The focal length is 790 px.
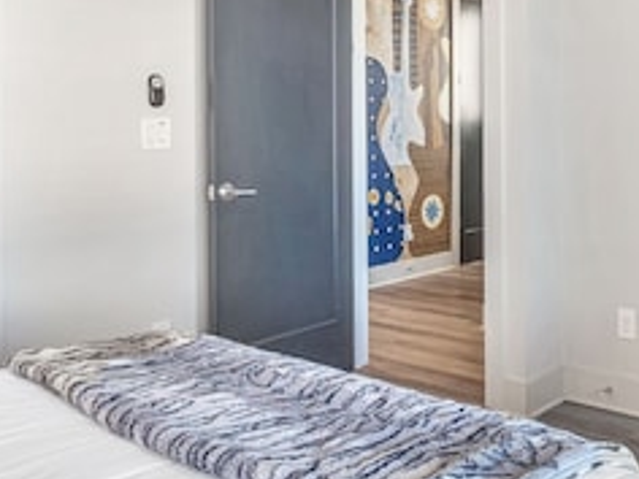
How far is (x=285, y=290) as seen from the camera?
348 cm

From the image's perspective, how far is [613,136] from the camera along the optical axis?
2.99 m

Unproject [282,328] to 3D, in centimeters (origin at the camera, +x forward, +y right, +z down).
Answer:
(348, -13, 36)

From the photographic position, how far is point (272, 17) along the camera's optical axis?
129 inches

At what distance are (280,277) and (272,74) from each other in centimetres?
85

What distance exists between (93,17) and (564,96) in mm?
1837

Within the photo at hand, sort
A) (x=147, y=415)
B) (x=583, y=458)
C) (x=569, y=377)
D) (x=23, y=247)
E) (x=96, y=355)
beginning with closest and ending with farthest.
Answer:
(x=583, y=458) < (x=147, y=415) < (x=96, y=355) < (x=23, y=247) < (x=569, y=377)

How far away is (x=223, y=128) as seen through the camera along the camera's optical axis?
10.4 ft

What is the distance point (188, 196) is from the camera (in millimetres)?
3231

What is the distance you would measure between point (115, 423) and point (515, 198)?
1.92 meters

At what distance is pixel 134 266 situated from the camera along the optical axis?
3092 mm

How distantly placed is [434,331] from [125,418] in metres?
3.06

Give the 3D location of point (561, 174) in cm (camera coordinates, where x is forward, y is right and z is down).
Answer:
(319, 102, -27)

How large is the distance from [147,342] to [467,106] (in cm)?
469

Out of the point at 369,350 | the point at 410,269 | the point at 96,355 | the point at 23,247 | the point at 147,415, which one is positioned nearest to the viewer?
the point at 147,415

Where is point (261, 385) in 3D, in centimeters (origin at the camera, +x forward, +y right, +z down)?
(171, -10, 29)

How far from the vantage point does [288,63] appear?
11.1 ft

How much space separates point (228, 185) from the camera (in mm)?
3203

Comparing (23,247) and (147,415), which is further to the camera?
(23,247)

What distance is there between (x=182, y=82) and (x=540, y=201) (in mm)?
1492

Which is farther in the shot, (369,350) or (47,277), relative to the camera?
(369,350)

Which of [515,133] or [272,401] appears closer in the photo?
[272,401]

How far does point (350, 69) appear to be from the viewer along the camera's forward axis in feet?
12.1
